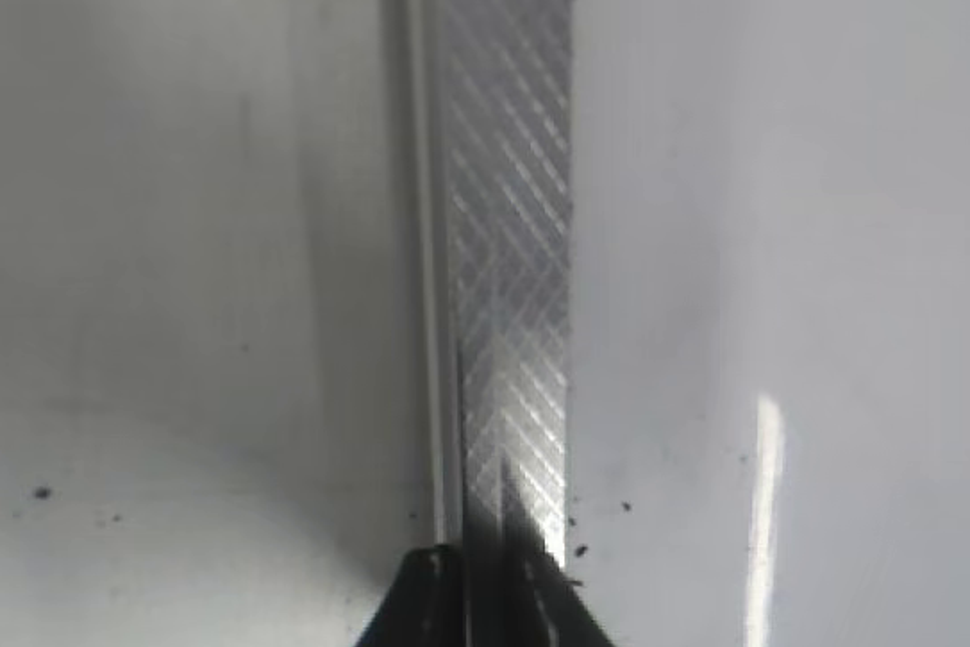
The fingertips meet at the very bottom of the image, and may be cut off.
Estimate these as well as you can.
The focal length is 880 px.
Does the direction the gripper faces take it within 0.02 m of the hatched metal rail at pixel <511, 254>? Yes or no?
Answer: No
